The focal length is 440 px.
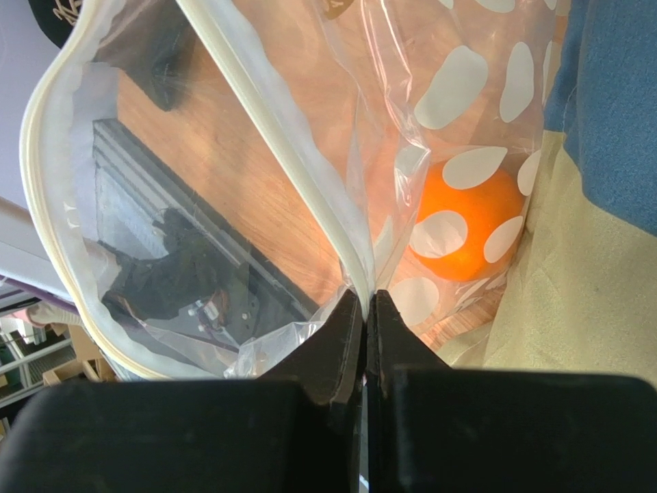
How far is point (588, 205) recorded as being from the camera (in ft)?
0.483

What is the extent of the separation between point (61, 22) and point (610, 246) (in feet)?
1.822

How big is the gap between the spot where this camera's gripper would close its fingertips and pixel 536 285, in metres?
0.091

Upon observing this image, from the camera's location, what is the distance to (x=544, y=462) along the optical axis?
29 mm

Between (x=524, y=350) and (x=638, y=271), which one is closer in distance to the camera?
(x=638, y=271)

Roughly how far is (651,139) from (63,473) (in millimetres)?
156

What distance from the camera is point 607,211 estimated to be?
5.45 inches

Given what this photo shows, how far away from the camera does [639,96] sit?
127 millimetres

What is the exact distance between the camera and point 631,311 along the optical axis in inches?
5.25

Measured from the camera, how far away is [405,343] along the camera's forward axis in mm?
92

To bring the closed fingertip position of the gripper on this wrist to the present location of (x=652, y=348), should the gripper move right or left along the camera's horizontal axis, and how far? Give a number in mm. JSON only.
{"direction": "right", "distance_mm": 89}

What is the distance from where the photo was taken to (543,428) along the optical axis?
3.0 cm

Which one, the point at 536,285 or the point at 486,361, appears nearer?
the point at 536,285

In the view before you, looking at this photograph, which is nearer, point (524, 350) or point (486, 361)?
point (524, 350)

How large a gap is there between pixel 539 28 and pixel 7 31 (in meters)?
0.604

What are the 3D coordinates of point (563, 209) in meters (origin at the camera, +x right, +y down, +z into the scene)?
(0.097, -0.015, 0.174)

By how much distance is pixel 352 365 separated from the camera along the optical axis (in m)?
0.084

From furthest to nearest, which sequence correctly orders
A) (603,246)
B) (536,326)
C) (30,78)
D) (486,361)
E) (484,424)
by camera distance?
(30,78)
(486,361)
(536,326)
(603,246)
(484,424)

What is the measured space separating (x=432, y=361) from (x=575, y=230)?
111 millimetres

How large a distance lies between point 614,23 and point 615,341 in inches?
4.10

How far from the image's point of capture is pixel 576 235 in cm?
15.7

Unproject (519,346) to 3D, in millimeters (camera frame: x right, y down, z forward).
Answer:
(87, 45, 194)

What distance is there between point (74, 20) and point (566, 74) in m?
0.478

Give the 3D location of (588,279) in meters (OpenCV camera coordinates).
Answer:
(0.092, 0.012, 0.149)

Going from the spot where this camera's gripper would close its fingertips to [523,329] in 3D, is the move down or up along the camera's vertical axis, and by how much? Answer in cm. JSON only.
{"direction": "down", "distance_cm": 2.1}

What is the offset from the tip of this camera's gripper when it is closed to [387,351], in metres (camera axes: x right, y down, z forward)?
(0.000, 0.005, -0.061)

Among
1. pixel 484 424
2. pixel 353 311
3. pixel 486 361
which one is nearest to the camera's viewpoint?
pixel 484 424
